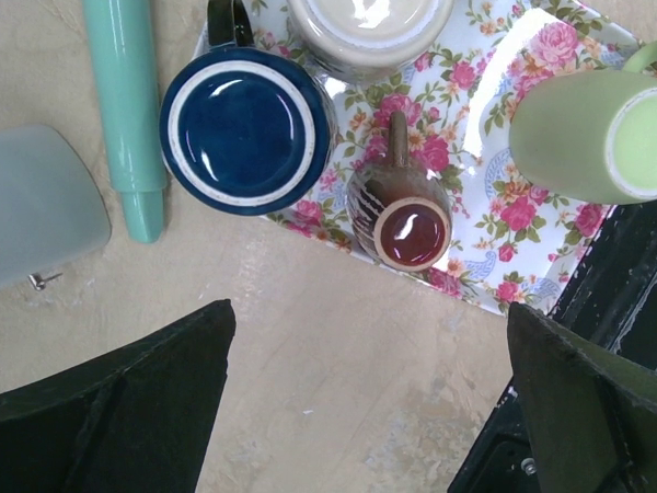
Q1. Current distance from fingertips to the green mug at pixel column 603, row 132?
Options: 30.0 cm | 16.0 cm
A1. 16.0 cm

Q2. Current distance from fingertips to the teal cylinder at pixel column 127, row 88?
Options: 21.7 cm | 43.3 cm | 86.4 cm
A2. 21.7 cm

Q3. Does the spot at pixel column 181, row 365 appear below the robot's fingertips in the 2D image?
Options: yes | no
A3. yes

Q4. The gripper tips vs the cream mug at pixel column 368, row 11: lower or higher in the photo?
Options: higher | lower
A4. lower

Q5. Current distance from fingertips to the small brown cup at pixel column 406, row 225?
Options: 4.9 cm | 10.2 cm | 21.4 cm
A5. 10.2 cm

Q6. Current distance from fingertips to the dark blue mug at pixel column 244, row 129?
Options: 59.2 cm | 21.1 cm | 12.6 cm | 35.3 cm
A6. 12.6 cm

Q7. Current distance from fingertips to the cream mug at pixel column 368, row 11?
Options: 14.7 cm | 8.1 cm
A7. 14.7 cm

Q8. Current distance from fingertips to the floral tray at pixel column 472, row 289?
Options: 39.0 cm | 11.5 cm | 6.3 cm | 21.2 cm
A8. 21.2 cm

